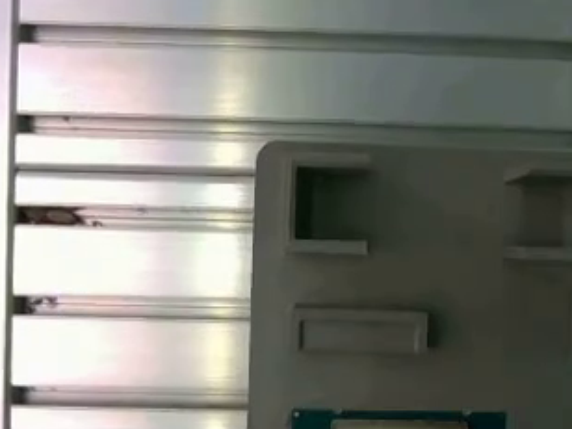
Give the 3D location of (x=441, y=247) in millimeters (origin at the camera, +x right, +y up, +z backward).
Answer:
(67, -15, -314)

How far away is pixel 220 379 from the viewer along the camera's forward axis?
32.5 cm

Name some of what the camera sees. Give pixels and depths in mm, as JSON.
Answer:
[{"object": "grey plastic tray", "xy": [448, 273], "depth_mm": 314}]

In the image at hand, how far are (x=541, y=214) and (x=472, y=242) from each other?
3.2 centimetres

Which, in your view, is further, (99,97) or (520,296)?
(99,97)

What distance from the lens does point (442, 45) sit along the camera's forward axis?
1.061 feet

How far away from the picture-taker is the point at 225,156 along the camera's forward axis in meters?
0.33

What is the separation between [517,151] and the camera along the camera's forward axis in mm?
312

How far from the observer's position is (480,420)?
0.15 m

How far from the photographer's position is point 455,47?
323 millimetres

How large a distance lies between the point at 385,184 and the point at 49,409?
178 mm

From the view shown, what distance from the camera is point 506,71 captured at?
0.32 m

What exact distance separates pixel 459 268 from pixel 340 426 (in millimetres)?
178

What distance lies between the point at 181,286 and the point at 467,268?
0.411 feet

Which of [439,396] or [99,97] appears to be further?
[99,97]

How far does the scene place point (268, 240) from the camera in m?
0.32

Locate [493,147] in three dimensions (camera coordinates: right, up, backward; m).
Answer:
(0.090, 0.029, -0.314)
